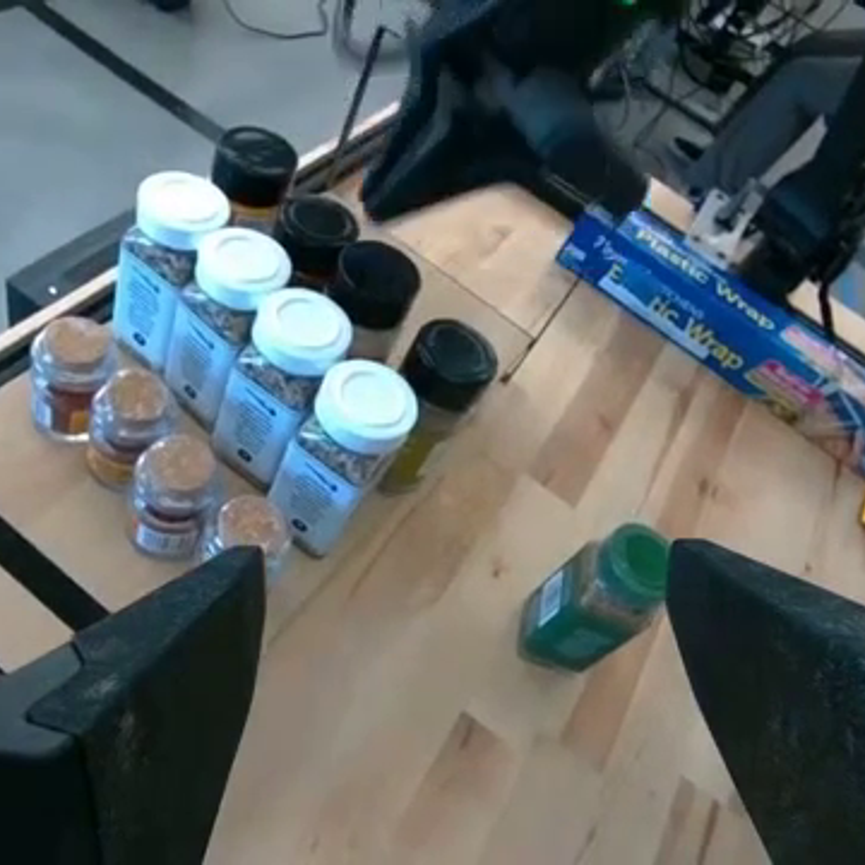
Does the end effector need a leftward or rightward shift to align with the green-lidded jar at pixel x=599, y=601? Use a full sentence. The green-lidded jar at pixel x=599, y=601 lies to the gripper's right.
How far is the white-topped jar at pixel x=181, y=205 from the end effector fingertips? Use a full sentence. The distance from the fingertips to the white-topped jar at pixel x=181, y=205 is 32.1 centimeters.
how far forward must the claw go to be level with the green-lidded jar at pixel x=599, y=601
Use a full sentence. To be level with the green-lidded jar at pixel x=599, y=601, the gripper must still advance 26.1 centimeters.
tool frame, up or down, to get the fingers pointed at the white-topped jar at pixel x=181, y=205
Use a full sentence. In the end effector's frame, pointing straight at the white-topped jar at pixel x=181, y=205 requires the gripper to move up.
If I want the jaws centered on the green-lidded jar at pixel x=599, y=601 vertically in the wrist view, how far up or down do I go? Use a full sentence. Looking through the wrist camera, the vertical separation between the gripper's forward line and the green-lidded jar at pixel x=599, y=601 is 16.6 centimeters down.
